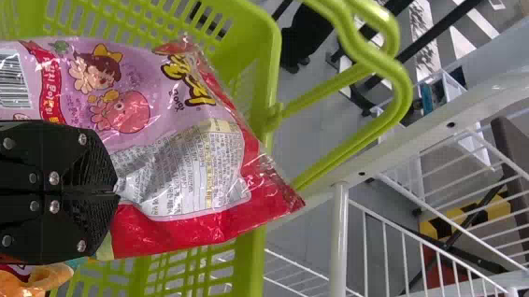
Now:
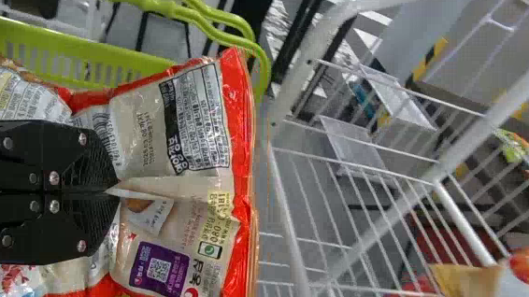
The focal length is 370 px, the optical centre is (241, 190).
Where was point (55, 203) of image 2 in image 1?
on the gripper
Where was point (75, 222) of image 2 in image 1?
on the gripper
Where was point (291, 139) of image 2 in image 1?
[340, 122]
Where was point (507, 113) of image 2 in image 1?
out of view
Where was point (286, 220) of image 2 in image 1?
out of view
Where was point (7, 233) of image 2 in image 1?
on the gripper
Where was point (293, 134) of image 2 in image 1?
[345, 117]
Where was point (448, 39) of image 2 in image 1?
out of view
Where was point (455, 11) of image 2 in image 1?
out of view
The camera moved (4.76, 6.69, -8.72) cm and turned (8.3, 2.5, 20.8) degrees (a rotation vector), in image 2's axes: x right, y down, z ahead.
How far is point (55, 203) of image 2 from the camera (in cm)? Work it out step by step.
Match in image 1: it moves with the camera, so can't triangulate
Estimated depth ≈ 13.5 cm
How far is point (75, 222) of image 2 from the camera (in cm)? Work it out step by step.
Match in image 1: it moves with the camera, so can't triangulate
Estimated depth ≈ 15.1 cm
